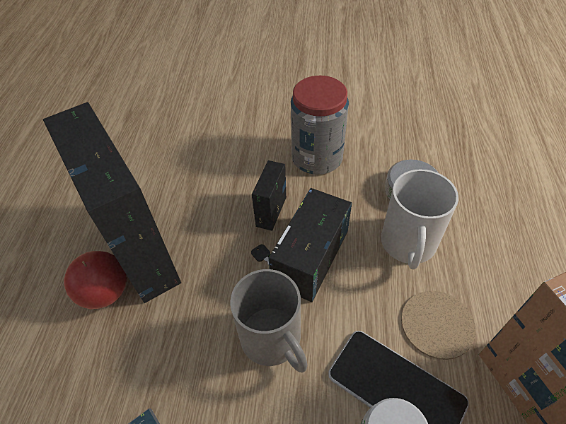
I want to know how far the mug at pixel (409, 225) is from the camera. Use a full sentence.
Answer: Looking through the camera, the mug at pixel (409, 225) is about 58.8 cm away.
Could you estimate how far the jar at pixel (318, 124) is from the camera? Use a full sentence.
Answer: The distance from the camera to the jar at pixel (318, 124) is 66.7 cm.
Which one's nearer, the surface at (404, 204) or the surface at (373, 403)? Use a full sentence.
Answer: Of the surface at (404, 204) and the surface at (373, 403), nearest the camera position is the surface at (373, 403).
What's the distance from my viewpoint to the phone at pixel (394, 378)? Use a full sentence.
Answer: The camera is separated from the phone at pixel (394, 378) by 54.7 cm.
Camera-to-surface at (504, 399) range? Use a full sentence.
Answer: The surface at (504, 399) lies at roughly 53.7 cm from the camera.
